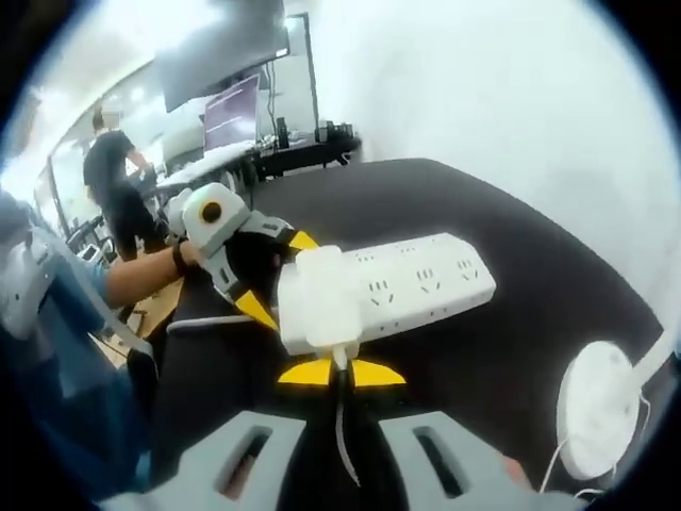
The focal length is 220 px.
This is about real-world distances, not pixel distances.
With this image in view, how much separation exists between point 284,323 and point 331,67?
6.344ft

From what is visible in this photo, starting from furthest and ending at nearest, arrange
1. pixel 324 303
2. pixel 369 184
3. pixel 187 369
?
pixel 369 184 > pixel 187 369 > pixel 324 303

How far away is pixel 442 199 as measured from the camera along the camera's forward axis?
15.93 inches

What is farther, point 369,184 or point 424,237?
point 369,184

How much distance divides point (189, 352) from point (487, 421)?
272 millimetres

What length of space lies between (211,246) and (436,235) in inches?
9.94

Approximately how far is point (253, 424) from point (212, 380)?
14.9cm

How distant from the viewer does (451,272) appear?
19.2cm

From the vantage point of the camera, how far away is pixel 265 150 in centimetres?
126.9

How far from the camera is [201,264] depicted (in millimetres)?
228

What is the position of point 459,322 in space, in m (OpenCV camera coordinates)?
(0.107, 0.059, 0.181)

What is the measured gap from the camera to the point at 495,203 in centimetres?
37.9

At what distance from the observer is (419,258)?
210 mm

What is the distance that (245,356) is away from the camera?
17.7 centimetres

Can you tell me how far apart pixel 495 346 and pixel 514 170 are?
469 mm

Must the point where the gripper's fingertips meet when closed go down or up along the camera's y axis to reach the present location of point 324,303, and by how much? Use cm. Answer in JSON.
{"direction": "up", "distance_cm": 3.0}

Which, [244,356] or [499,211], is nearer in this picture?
[244,356]

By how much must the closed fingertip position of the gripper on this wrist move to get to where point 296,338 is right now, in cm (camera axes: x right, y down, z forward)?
(-4.7, 0.6, 3.5)

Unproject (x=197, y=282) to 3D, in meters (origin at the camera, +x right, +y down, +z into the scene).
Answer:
(-0.207, 0.035, 0.272)

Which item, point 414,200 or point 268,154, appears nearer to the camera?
point 414,200

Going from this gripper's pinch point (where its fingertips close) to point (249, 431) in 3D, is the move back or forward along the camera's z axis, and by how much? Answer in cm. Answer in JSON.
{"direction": "back", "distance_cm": 7.9}

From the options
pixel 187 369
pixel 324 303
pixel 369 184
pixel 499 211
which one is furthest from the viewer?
pixel 369 184

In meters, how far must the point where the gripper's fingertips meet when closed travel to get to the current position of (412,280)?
0.09

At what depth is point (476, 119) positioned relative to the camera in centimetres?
44.5

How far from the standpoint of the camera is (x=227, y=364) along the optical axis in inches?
6.70

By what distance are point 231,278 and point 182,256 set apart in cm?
13.9

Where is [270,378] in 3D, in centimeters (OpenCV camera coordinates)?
(-5.9, 9.9, 16.0)
